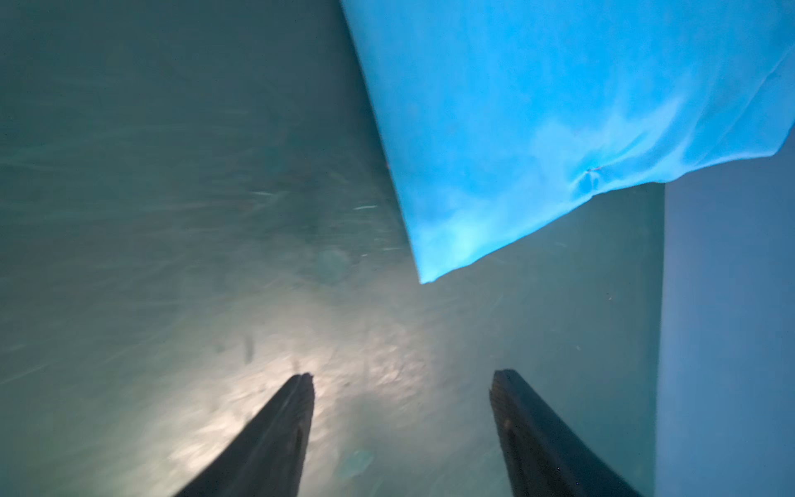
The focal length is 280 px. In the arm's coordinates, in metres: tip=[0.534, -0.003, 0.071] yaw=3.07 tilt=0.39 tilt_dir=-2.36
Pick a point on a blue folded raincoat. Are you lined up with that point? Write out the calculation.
Blue folded raincoat: pixel (559, 108)
Going straight down, the gripper lands at: (370, 325)
Error right in the image ≈ 0.084 m
Error up in the image ≈ 0.101 m
Image right, in the arm's axes = (cos(yaw), sin(yaw)) = (cos(3.07), sin(3.07)) = (-0.997, 0.072)
Image up, in the arm's axes = (-sin(yaw), cos(yaw)) = (-0.072, -0.997)
Move = error right × image right + error up × image up = 0.084 × (-0.997, 0.072) + 0.101 × (-0.072, -0.997) = (-0.091, -0.095) m
Goal = tip + move = (0.534, -0.003) + (-0.091, -0.095) = (0.443, -0.098) m
Length of the move = √((-0.091)² + (-0.095)²) = 0.132 m
Lined up (within 0.02 m)? 0.132 ≥ 0.02, so no
